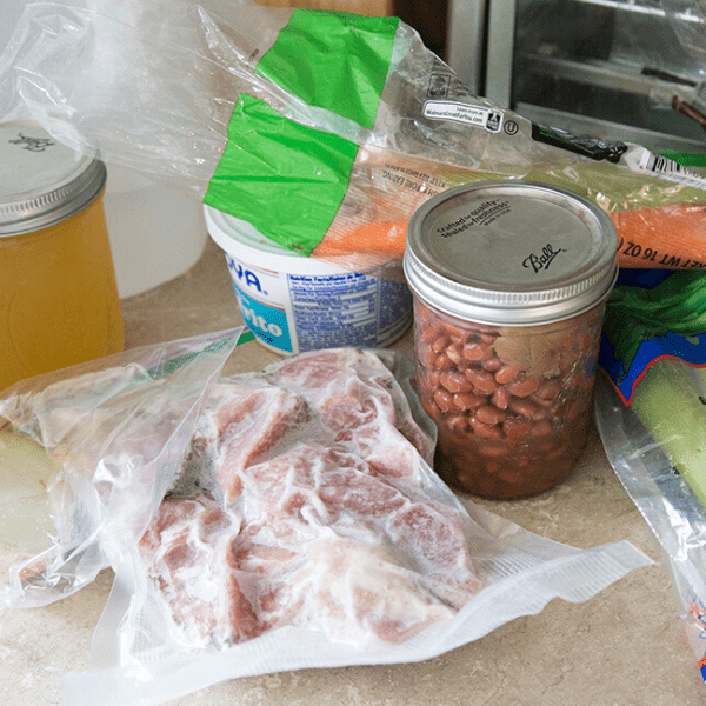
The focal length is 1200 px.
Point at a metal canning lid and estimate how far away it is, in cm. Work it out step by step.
Pixel: (510, 253)
Endpoints: (406, 251), (615, 255)
Apparent size = sqrt((615 - 406)**2 + (255 - 251)**2) = 209 px
Actual size ~ 8.8 cm
Depth = focal length * actual size / apparent size = 1200 * 8.8 / 209 = 50.5 cm
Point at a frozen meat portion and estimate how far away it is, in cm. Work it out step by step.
Pixel: (310, 511)
Endpoints: (145, 534), (448, 494)
Apparent size = sqrt((448 - 145)**2 + (534 - 494)**2) = 306 px
Actual size ~ 12.7 cm
Depth = focal length * actual size / apparent size = 1200 * 12.7 / 306 = 49.8 cm
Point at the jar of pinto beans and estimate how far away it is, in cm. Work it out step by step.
Pixel: (510, 328)
Endpoints: (505, 498), (512, 180)
Apparent size = sqrt((512 - 505)**2 + (498 - 180)**2) = 318 px
Actual size ~ 13.5 cm
Depth = focal length * actual size / apparent size = 1200 * 13.5 / 318 = 50.9 cm
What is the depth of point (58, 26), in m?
0.574
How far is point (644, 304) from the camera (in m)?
0.579
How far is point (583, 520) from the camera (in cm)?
53.9
